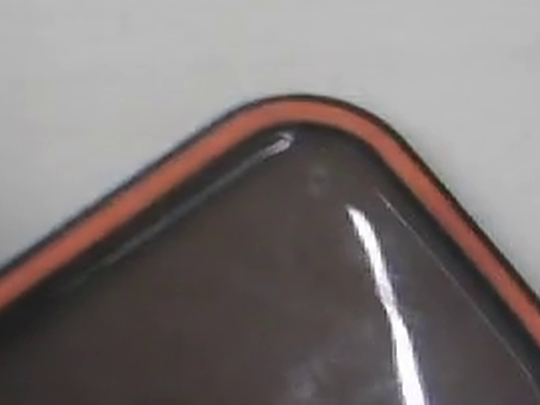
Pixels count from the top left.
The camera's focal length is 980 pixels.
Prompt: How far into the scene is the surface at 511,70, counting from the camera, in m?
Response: That's 0.308 meters.

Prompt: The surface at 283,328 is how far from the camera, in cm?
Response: That's 27.9 centimeters.

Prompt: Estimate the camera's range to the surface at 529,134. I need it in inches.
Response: The camera is 11.9 inches from the surface at 529,134.

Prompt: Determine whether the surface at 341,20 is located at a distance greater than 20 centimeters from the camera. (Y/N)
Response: Y

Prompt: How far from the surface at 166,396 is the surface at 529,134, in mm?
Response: Estimated: 135 millimeters.

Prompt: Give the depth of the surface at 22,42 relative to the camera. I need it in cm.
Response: I'd estimate 29.8 centimeters.

